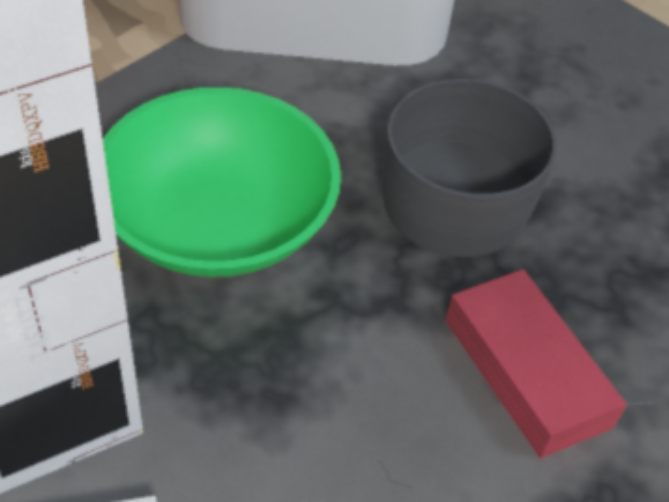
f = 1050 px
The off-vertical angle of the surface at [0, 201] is 0°.
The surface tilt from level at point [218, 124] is 55°.
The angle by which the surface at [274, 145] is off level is 51°.
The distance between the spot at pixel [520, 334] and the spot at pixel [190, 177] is 13.6 centimeters.
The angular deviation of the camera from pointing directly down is 41°.
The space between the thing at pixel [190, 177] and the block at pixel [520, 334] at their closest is 4.9 centimeters.
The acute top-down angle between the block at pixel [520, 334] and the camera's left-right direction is 63°.
